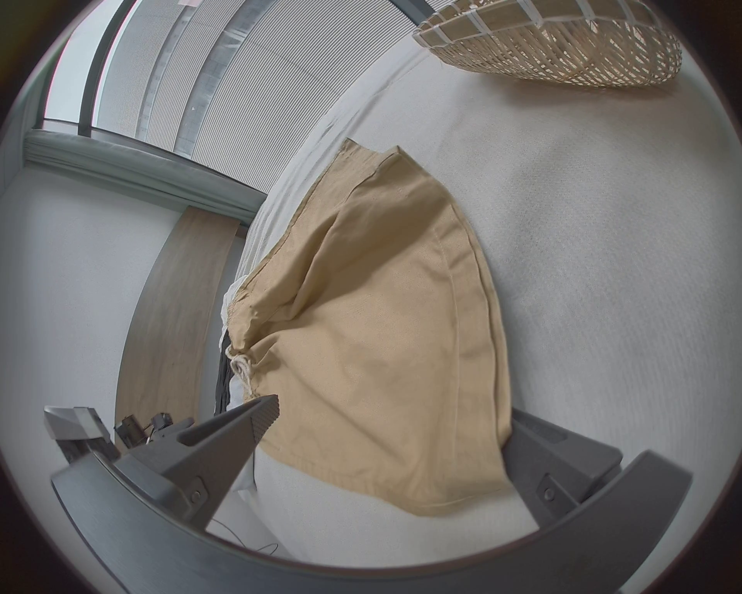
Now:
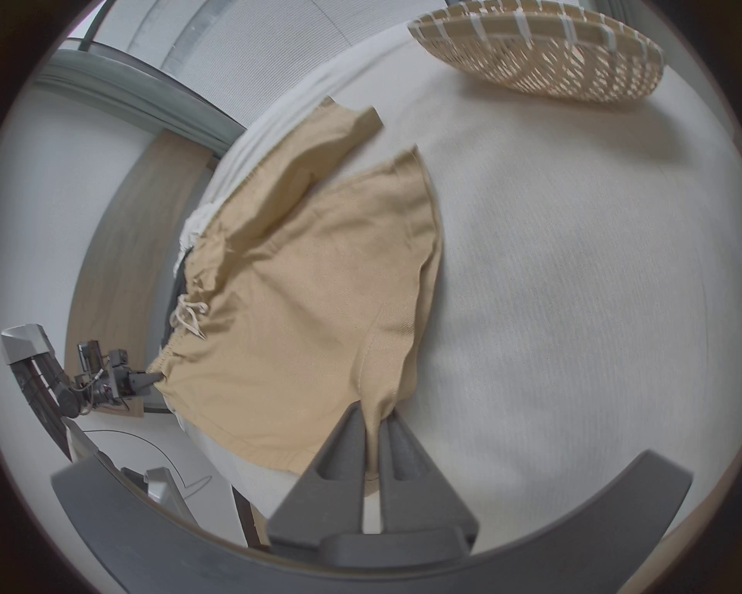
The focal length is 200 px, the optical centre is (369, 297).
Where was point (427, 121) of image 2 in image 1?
[482, 145]
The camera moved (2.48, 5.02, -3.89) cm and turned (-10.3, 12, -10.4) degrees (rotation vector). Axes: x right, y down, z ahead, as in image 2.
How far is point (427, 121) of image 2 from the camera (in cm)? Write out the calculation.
In image 1: (482, 145)
Lens distortion: too large to triangulate
Depth ~ 14.5 cm
